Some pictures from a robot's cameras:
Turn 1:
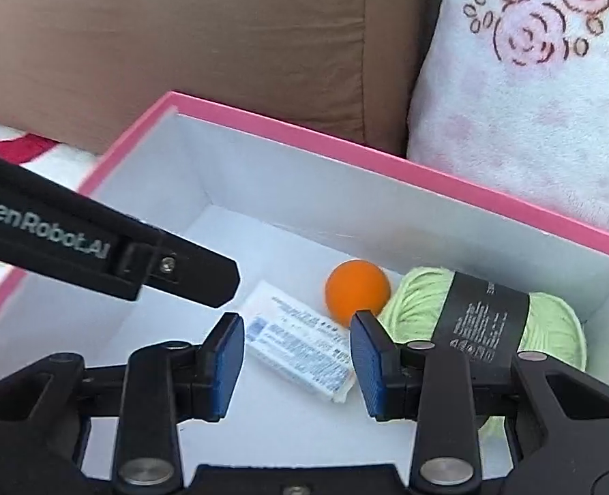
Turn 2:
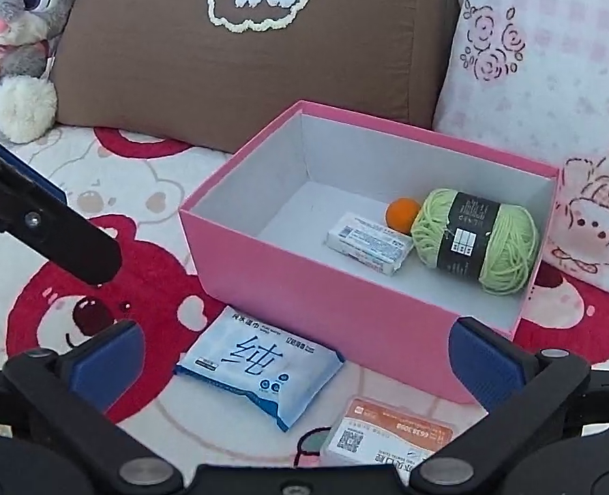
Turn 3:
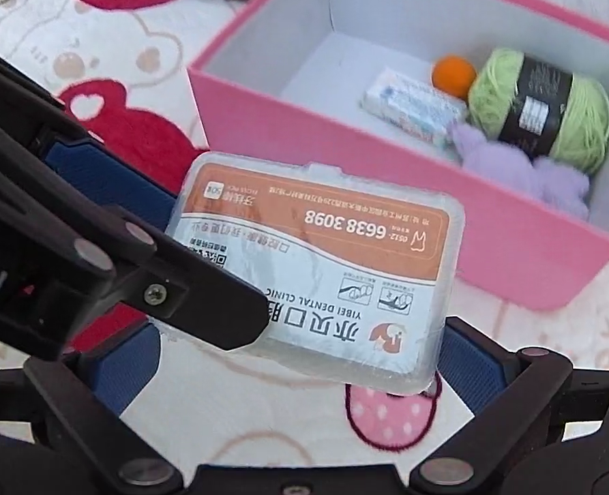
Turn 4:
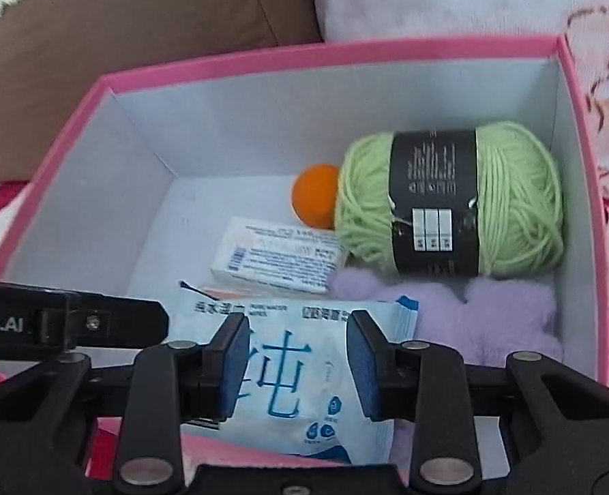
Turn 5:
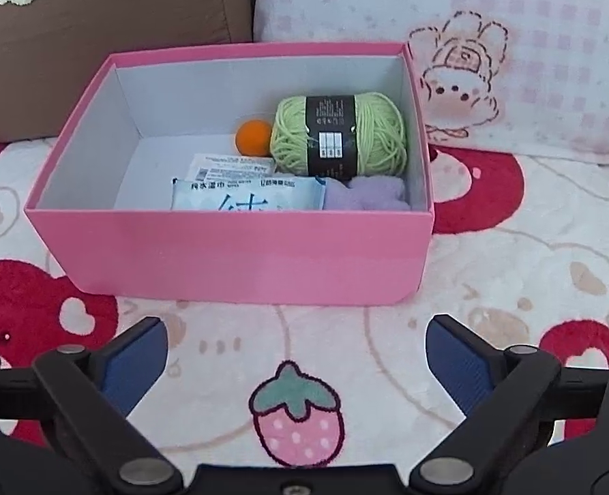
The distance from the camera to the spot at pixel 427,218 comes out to 31 cm.
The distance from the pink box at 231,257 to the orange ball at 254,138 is 16 cm.
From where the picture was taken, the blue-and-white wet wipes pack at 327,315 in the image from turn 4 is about 23 cm away.
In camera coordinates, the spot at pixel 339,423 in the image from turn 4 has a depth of 21 cm.
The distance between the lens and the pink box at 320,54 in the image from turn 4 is 26 cm.
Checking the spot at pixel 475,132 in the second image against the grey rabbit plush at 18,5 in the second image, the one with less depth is the spot at pixel 475,132 in the second image.
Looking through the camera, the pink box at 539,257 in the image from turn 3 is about 28 cm away.
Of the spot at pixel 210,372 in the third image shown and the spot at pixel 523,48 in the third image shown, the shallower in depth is the spot at pixel 210,372 in the third image shown.
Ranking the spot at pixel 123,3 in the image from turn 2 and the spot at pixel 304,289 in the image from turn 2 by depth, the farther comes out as the spot at pixel 123,3 in the image from turn 2.
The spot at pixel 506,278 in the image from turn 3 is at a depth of 31 cm.
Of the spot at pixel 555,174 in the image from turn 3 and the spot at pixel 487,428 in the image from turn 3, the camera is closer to the spot at pixel 487,428 in the image from turn 3.
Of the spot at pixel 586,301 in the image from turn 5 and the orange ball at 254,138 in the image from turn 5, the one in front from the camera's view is the spot at pixel 586,301 in the image from turn 5.
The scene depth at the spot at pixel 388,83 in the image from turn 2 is 48 cm.
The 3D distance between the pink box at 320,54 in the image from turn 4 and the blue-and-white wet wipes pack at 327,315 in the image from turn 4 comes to 14 cm.
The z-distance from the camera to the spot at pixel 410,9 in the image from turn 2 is 44 cm.
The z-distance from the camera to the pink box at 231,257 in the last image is 35 cm.
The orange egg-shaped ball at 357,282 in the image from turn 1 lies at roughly 29 cm from the camera.
